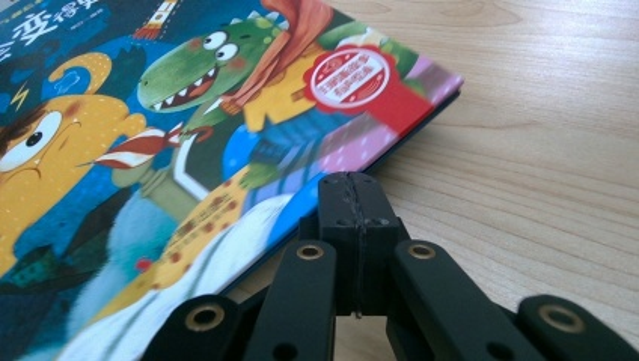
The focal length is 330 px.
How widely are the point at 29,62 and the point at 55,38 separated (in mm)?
20

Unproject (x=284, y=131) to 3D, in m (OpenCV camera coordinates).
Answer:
(-0.011, -0.016, 0.107)

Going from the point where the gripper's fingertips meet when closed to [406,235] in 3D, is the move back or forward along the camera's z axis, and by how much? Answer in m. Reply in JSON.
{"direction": "back", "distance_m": 0.034}

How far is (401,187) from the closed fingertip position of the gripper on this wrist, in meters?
0.03

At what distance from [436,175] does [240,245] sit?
0.08 meters

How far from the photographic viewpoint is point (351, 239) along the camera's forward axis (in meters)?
0.07

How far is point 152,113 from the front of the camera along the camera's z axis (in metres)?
0.13

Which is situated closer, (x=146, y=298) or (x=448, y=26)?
(x=146, y=298)

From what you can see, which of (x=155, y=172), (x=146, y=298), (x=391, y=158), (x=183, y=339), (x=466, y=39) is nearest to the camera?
(x=183, y=339)

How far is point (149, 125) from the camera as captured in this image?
12.8 cm

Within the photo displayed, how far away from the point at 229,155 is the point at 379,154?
47 mm

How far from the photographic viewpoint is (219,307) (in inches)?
2.15

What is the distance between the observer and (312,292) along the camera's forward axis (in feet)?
0.18

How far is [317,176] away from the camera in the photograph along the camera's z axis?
96 mm

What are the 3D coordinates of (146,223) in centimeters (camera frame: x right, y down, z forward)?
(-5.2, 1.3, 9.8)

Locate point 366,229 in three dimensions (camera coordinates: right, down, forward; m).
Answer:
(0.010, 0.011, 0.070)

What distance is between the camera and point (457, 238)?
117mm

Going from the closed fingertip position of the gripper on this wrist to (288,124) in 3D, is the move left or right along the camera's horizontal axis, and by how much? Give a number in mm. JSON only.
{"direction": "left", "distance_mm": 19}

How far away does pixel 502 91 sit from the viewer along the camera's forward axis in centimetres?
14.4

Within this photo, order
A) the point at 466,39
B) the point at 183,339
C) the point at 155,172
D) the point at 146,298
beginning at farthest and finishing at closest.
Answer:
1. the point at 466,39
2. the point at 155,172
3. the point at 146,298
4. the point at 183,339

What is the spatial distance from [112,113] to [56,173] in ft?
0.11

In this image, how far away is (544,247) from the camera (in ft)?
0.36

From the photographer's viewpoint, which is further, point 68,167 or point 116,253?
point 68,167

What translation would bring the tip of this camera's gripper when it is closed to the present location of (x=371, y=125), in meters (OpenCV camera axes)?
(0.007, -0.023, -0.011)

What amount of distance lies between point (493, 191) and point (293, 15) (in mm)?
116

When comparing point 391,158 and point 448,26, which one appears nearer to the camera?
point 391,158

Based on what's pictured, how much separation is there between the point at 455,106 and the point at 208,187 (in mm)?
111
